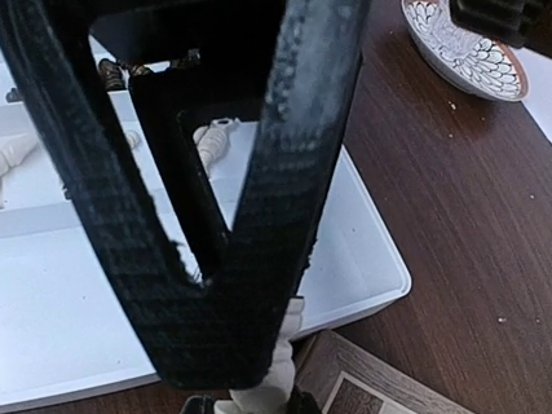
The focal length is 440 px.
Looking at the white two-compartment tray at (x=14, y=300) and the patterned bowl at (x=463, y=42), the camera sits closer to the white two-compartment tray.
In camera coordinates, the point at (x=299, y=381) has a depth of 23.1 cm.
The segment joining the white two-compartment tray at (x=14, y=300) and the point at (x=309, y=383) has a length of 17.3 cm.
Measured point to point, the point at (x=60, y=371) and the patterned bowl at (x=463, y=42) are 55.3 cm apart.
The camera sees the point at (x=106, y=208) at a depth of 5.6 cm.
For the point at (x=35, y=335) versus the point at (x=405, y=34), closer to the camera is the point at (x=35, y=335).
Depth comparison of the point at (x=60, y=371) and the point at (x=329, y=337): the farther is the point at (x=329, y=337).
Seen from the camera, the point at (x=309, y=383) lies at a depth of 23.2 cm.
